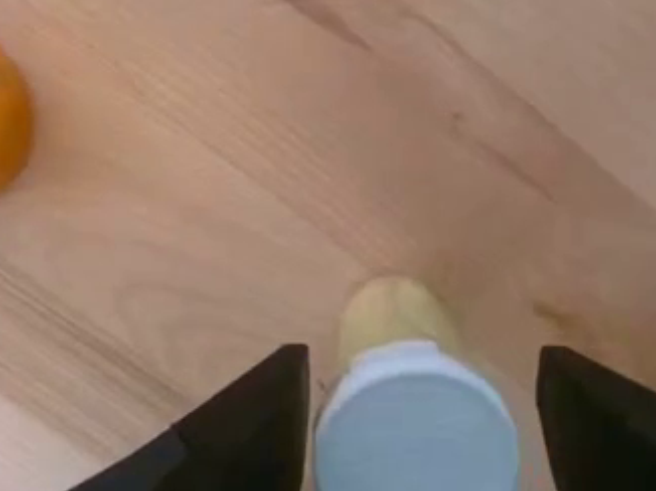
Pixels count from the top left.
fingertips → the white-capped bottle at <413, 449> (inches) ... 1
